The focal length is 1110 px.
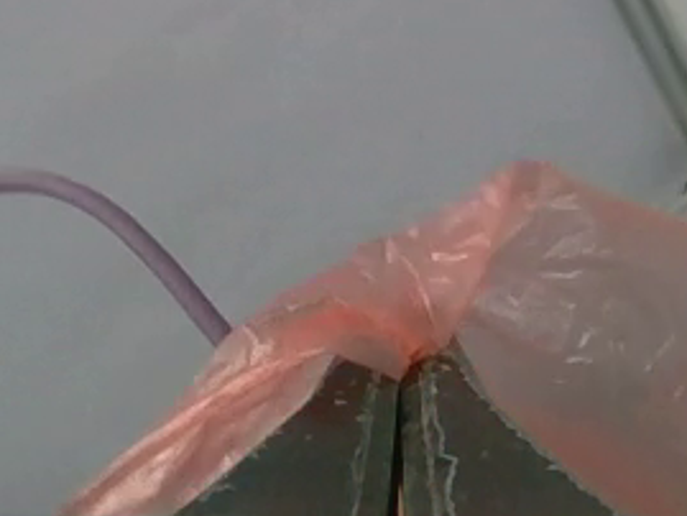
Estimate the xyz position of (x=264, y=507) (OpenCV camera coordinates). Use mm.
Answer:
(-6, 18, 82)

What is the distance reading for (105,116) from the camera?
77.7cm

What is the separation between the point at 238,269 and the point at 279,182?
7.5 centimetres

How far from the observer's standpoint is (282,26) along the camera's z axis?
806 mm

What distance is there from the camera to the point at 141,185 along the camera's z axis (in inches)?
31.67

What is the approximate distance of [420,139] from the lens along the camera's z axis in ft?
2.912

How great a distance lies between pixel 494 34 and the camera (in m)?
0.881

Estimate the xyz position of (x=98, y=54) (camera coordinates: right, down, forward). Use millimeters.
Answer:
(-166, -139, 759)

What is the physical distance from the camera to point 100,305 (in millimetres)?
825

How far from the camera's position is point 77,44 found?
29.56 inches

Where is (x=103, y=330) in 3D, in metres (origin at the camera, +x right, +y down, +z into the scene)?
(-0.176, 0.053, 0.833)

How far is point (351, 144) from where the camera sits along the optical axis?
864 millimetres

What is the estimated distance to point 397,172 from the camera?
2.916 ft
